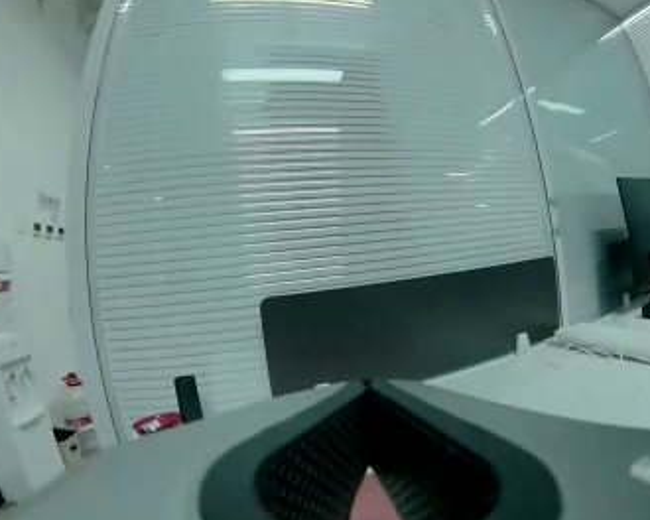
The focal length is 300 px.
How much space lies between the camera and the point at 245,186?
62.7cm

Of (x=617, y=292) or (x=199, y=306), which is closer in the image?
(x=199, y=306)

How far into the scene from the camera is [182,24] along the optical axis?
0.61 meters

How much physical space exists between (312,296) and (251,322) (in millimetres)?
143

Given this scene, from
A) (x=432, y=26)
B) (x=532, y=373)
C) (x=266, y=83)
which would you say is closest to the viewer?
(x=532, y=373)

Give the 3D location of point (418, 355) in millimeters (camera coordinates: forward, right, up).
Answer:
(638, 207, -218)

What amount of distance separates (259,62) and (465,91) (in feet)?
1.89

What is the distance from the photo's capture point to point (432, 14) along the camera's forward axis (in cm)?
71.6

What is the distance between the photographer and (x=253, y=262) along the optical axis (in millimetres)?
626

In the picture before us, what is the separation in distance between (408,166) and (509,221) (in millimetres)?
334

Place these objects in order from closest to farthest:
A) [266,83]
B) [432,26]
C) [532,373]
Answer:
1. [532,373]
2. [266,83]
3. [432,26]

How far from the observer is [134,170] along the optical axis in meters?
0.59

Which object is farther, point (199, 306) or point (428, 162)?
point (428, 162)

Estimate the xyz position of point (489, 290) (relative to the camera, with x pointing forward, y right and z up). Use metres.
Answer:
(0.671, 0.404, -0.080)

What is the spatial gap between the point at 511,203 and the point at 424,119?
343 millimetres

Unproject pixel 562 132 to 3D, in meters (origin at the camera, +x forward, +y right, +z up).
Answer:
(0.780, 0.807, 0.429)

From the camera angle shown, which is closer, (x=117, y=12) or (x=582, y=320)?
(x=117, y=12)

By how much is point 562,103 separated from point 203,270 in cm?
125.5

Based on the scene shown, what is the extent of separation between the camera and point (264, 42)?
638 mm

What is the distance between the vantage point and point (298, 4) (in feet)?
2.14

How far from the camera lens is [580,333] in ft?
1.99

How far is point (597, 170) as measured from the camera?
2.654 ft

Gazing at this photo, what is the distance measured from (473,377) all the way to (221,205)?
685mm
